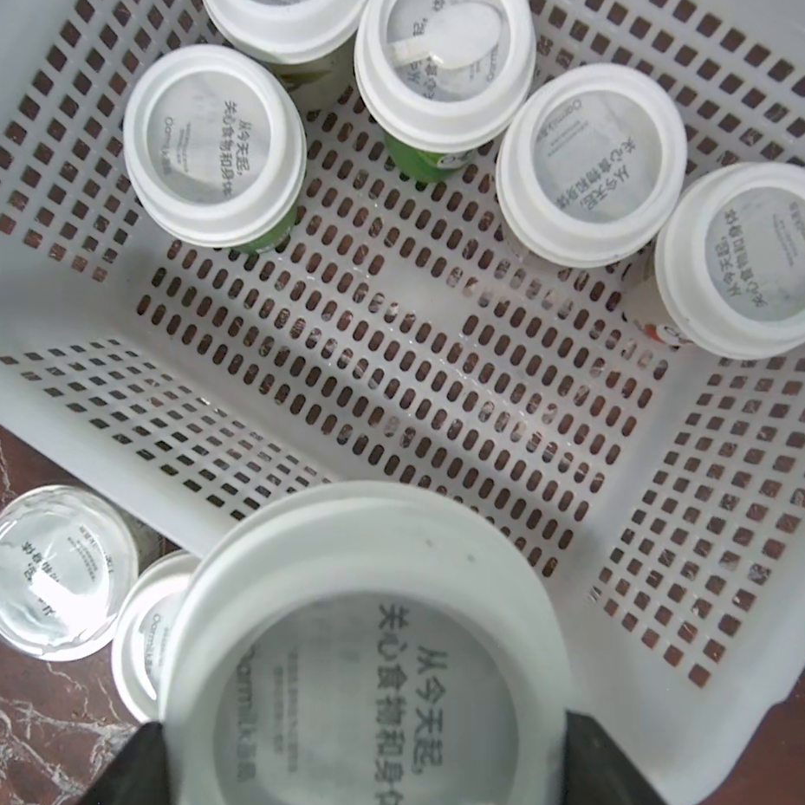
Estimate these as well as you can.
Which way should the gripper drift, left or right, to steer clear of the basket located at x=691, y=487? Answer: left
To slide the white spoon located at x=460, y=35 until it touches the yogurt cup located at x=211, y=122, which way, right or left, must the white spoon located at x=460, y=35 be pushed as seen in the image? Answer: left
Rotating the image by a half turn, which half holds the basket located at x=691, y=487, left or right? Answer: left
